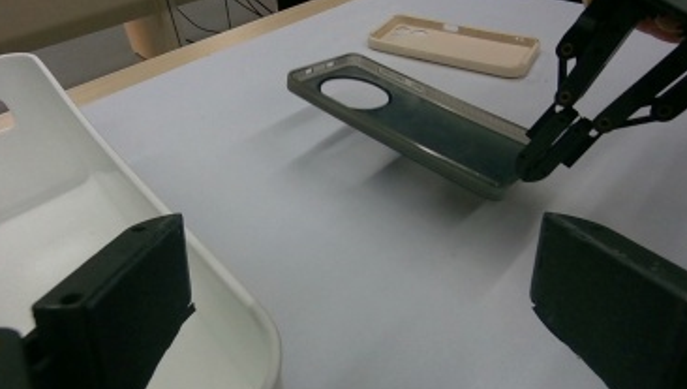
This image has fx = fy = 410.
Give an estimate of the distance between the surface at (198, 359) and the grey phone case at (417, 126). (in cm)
Looks like 18.1 cm.

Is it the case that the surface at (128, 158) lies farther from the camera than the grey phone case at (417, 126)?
yes

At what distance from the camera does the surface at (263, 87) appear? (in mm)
Depth: 393 mm.

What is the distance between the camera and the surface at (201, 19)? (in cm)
221.3 cm or so.

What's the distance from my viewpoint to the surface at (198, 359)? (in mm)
Somewhere near 191 mm.

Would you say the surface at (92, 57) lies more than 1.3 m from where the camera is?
yes

